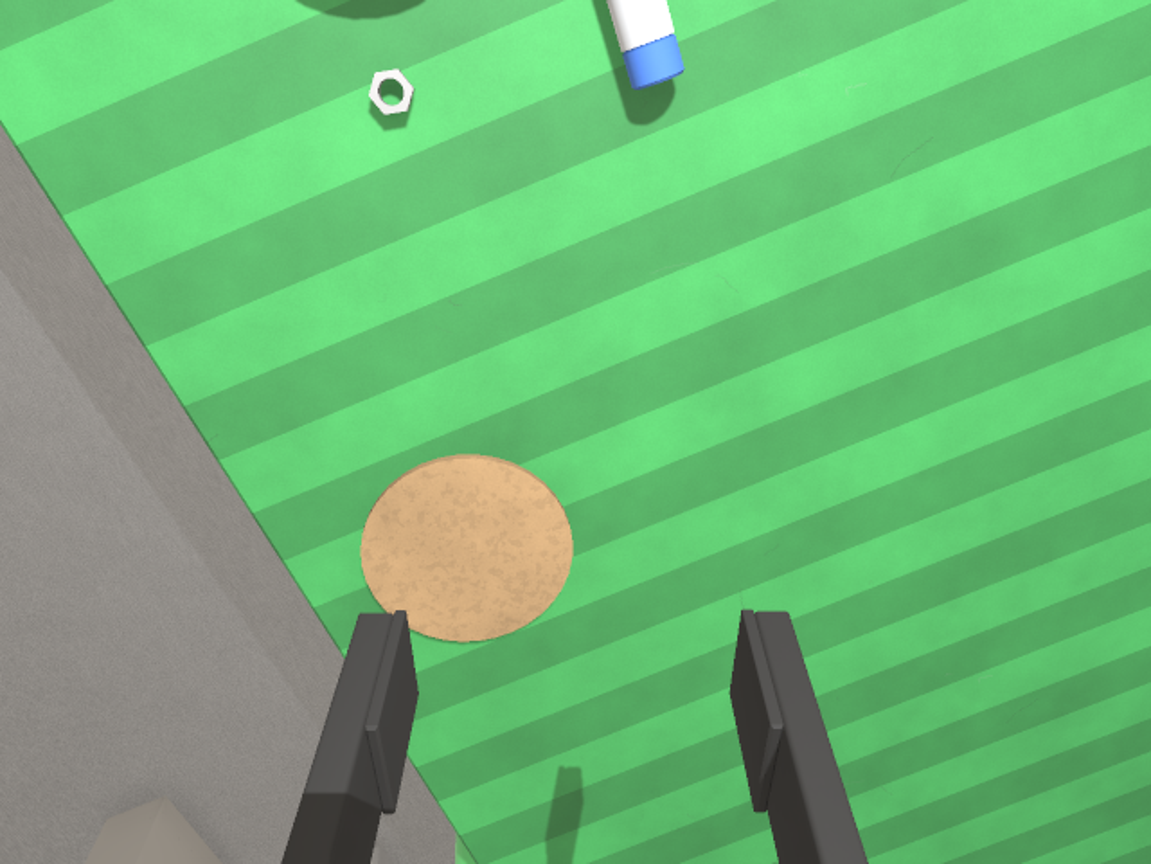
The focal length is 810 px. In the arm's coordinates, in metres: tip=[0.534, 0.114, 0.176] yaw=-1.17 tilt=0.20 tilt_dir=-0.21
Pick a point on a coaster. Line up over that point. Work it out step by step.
Coaster: pixel (466, 548)
Going straight down, the gripper lands at: (521, 369)
Gap right in the picture: about -0.024 m
Gap up in the picture: about -0.075 m
Picture right, in the arm's axes = (cos(yaw), sin(yaw)) = (cos(-1.17), sin(-1.17)) = (0.390, -0.921)
Picture up, in the arm's axes = (-sin(yaw), cos(yaw)) = (0.921, 0.390)
Move = gap right * picture right + gap up * picture up = -0.024 * (0.390, -0.921) + (-0.075) * (0.921, 0.390) = (-0.078, -0.007) m
Goal = tip + move = (0.534, 0.114) + (-0.078, -0.007) = (0.456, 0.107) m
Distance to move = sqrt((-0.078)^2 + (-0.007)^2) = 0.078 m
Lined up before the move (within 0.02 m)? 0.078 >= 0.02, so no
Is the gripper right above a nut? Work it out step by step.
Nut: pixel (376, 94)
Going straight down, the gripper lands at: (521, 369)
Gap right in the picture: about -0.045 m
Gap up in the picture: about 0.098 m
Picture right, in the arm's axes = (cos(yaw), sin(yaw)) = (cos(-1.17), sin(-1.17)) = (0.390, -0.921)
Picture up, in the arm's axes = (-sin(yaw), cos(yaw)) = (0.921, 0.390)
Move = gap right * picture right + gap up * picture up = -0.045 * (0.390, -0.921) + 0.098 * (0.921, 0.390) = (0.073, 0.080) m
Goal = tip + move = (0.534, 0.114) + (0.073, 0.080) = (0.607, 0.194) m
Distance to move = sqrt(0.073^2 + 0.080^2) = 0.108 m
Lined up (within 0.02 m)? 0.108 >= 0.02, so no
